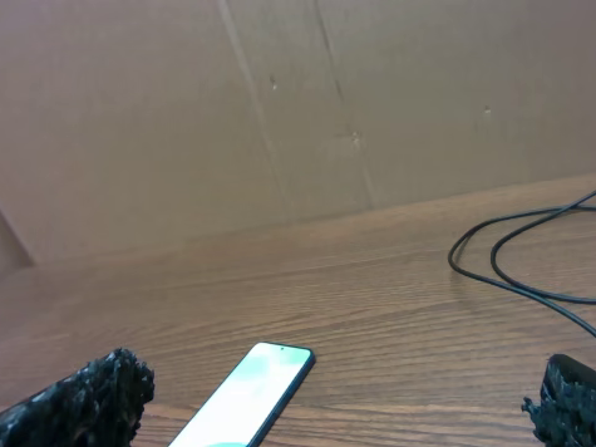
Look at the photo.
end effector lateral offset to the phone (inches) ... 3.8 left
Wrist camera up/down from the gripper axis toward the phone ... down
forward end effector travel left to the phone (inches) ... 6.4
